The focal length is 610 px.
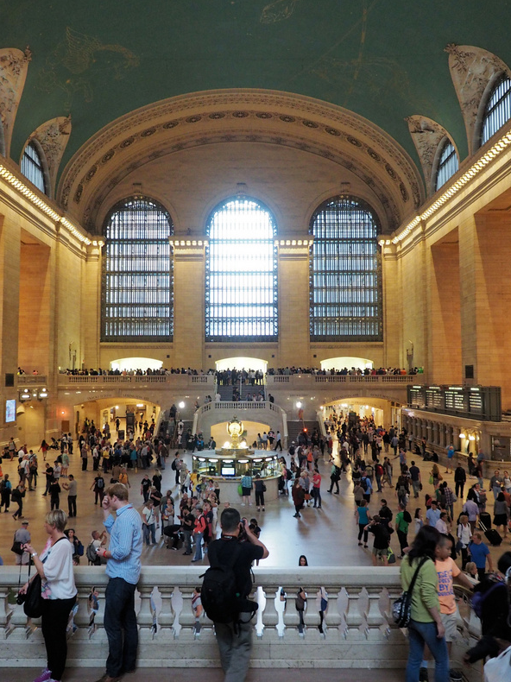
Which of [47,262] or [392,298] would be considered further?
[392,298]

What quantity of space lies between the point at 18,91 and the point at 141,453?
15.0 meters

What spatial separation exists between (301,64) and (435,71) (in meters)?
6.56

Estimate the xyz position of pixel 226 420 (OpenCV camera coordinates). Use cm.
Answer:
(-128, 353, 2679)

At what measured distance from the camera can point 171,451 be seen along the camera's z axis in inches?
982

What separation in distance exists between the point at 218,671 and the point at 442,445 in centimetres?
2048

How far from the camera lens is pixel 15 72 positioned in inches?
914

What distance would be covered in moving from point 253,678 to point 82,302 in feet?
114

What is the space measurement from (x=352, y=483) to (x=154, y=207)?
25078 millimetres

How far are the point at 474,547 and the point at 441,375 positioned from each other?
2286cm

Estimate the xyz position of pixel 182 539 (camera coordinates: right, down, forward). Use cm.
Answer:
(-135, 368, 1121)

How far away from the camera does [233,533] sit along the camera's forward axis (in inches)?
147

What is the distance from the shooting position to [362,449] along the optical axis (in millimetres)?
25125

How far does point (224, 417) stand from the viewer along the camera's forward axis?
26775 mm

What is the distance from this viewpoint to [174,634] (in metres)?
4.08

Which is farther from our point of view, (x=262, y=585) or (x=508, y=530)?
(x=508, y=530)

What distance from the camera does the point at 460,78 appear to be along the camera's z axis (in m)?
23.9

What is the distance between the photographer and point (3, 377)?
24134 mm

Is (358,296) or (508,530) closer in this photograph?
(508,530)

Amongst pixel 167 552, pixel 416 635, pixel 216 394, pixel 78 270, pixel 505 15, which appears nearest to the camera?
pixel 416 635

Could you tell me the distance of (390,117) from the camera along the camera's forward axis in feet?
98.8

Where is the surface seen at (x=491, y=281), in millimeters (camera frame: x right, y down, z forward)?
(9578, -2402, 24706)

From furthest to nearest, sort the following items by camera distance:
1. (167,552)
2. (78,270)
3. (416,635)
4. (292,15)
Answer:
(78,270), (292,15), (167,552), (416,635)
